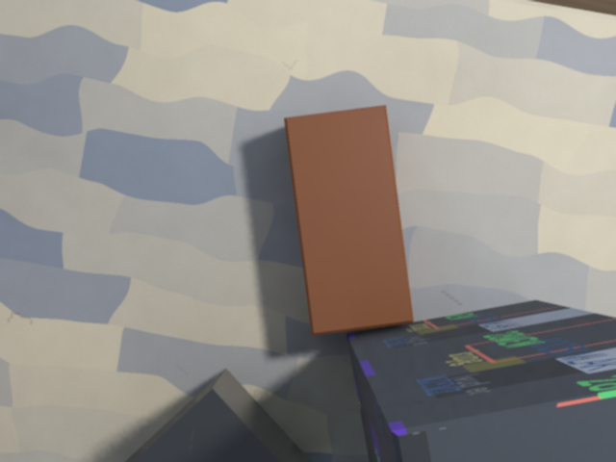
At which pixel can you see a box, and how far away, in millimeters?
[348,219], 362 millimeters

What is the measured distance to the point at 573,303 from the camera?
387 mm

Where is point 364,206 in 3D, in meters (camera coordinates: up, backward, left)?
(0.007, -0.362, -0.017)

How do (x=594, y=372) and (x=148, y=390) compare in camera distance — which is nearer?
(x=594, y=372)

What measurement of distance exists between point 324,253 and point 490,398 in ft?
0.559

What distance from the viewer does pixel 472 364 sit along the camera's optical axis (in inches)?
9.66

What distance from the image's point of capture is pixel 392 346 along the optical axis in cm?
31.4

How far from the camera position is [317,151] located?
36.2cm

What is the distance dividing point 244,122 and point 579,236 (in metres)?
0.113

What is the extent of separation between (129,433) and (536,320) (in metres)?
0.143

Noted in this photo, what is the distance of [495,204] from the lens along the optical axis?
1.271 feet

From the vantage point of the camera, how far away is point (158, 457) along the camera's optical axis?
12.99 inches

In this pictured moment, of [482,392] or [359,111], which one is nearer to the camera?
[482,392]

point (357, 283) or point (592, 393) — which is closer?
point (592, 393)

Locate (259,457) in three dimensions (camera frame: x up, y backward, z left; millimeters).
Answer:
(-62, -330, 13)

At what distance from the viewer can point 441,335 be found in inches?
12.66

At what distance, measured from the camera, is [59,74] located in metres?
0.388
